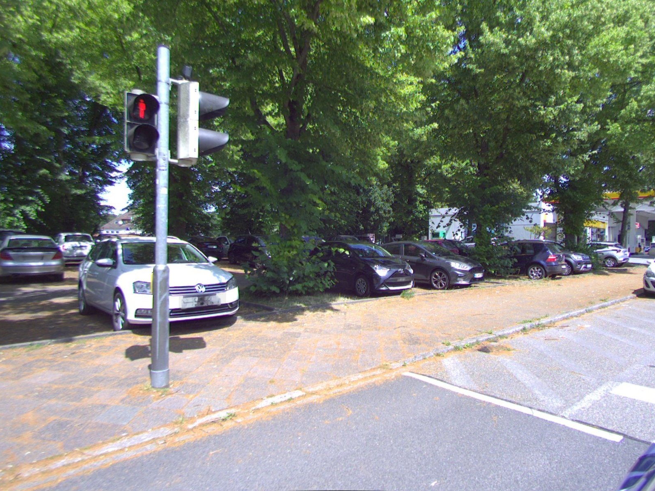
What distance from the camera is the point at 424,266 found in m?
12.5

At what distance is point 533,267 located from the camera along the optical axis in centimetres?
1503

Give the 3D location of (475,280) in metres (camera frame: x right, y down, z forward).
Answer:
(4.39, 1.00, 11.89)

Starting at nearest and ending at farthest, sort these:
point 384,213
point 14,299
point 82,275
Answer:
1. point 82,275
2. point 14,299
3. point 384,213

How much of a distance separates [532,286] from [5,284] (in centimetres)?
1590

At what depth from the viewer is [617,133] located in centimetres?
1622

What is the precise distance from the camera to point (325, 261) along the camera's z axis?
8.62m

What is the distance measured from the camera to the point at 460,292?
10.5 metres

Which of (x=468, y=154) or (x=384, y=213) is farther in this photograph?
(x=384, y=213)

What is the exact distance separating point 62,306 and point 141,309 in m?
4.65

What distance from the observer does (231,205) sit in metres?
9.11

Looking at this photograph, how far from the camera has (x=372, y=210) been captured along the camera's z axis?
147ft

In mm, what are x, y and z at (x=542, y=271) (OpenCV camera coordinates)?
(7955, 918, 14811)

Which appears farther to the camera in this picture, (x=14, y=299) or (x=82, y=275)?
(x=14, y=299)

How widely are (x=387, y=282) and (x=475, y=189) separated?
255 inches

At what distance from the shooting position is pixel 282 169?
343 inches

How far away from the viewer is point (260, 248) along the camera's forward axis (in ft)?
29.1

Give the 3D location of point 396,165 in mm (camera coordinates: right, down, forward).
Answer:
(5322, -5954, 31083)

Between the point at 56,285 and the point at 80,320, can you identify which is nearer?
the point at 80,320

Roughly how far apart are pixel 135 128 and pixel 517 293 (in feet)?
33.1

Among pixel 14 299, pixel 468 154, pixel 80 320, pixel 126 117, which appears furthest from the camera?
pixel 468 154

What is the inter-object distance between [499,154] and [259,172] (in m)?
9.88

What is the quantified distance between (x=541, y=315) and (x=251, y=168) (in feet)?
20.8
